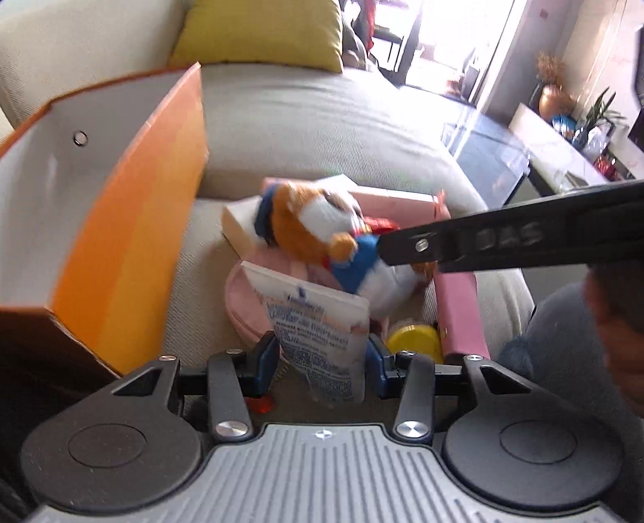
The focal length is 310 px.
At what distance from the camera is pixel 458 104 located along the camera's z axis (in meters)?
2.393

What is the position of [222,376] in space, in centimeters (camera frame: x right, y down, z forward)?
(-2.9, 3.4, 8.3)

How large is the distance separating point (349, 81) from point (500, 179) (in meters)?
1.384

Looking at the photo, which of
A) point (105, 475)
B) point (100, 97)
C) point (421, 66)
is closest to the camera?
point (105, 475)

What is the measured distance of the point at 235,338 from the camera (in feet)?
0.774

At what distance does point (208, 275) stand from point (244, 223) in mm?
57

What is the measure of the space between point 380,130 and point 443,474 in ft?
1.831

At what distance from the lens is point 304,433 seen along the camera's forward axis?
2.36 inches

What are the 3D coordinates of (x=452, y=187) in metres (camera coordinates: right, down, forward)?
(0.211, -0.120, 0.459)

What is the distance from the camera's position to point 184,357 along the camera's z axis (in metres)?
0.215

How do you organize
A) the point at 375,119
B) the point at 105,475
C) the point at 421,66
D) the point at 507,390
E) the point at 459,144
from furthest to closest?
the point at 421,66, the point at 459,144, the point at 375,119, the point at 507,390, the point at 105,475

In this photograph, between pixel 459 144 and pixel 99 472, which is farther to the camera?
pixel 459 144

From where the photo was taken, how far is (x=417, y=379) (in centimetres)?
8.2

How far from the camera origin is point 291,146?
1.376ft

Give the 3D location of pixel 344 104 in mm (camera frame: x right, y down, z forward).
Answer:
(45, -319, 567)

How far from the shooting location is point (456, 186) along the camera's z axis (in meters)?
0.465

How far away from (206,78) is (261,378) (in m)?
0.688

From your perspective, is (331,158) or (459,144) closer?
(331,158)

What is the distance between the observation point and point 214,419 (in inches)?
2.48

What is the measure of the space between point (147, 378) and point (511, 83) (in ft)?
10.328

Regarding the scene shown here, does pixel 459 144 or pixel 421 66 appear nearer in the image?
pixel 459 144

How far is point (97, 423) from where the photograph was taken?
51 millimetres
